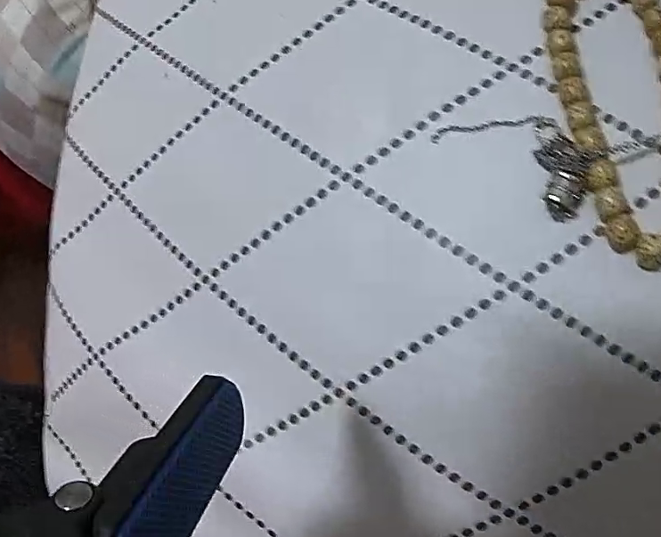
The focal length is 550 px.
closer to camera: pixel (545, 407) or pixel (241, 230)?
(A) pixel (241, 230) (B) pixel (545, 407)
B
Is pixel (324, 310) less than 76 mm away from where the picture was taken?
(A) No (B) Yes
A
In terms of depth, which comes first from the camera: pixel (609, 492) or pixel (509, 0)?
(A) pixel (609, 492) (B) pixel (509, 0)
A
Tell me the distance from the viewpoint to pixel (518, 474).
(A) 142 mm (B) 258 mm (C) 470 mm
A
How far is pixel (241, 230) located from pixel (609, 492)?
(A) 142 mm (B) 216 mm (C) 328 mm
A
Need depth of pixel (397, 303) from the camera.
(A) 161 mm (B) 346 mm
A
